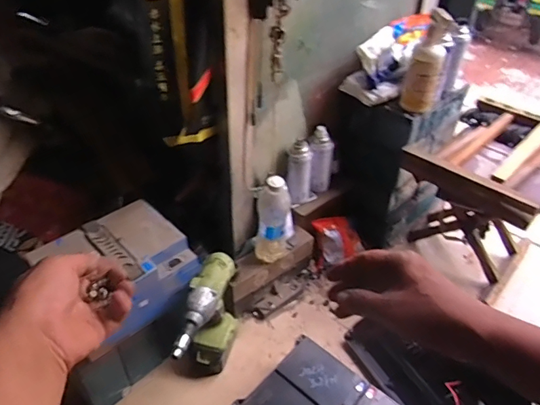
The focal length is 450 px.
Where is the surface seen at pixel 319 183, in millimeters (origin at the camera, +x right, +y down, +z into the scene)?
(123, -48, 1099)

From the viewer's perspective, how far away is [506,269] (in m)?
1.20

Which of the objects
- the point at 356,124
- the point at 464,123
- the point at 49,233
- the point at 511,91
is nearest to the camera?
the point at 49,233

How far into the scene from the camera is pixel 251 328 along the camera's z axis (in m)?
1.01

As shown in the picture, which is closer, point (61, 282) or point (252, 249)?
point (61, 282)

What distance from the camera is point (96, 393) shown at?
2.639ft

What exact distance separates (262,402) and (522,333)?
52.5 cm

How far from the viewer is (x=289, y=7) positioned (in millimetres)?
784

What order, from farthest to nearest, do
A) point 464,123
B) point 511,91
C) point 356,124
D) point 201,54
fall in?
1. point 511,91
2. point 464,123
3. point 356,124
4. point 201,54

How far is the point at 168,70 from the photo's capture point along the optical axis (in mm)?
738

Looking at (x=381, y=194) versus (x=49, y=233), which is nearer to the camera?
(x=49, y=233)

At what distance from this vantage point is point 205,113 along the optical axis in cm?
81.7

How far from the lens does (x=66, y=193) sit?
0.94 m

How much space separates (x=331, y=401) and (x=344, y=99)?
2.136ft

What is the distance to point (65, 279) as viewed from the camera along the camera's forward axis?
14.96 inches

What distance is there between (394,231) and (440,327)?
0.87m

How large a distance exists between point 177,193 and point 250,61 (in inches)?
13.52

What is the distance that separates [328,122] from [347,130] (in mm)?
49

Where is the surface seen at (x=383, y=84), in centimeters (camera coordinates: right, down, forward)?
(26.9, -27.7, 104.3)

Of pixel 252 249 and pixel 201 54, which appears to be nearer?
pixel 201 54

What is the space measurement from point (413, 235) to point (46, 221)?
0.92 metres

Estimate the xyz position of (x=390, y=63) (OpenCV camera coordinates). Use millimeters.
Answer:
(292, -338, 1074)

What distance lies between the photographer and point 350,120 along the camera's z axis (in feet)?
3.51
